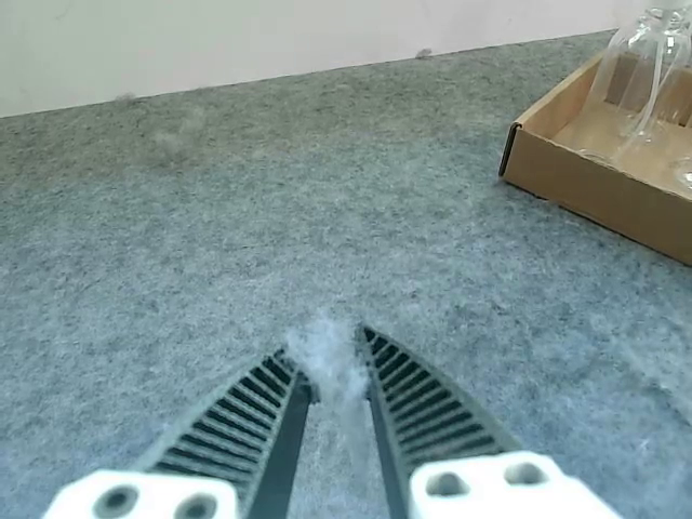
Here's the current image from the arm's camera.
Camera distance of the spot at pixel <529, 135> (inches)? Just the number. -> 11.4
Camera distance of the spot at pixel <31, 150> (inches)? Just the number. -> 14.2
Camera distance of the spot at pixel <687, 333> (inches)? Just the number. -> 9.3
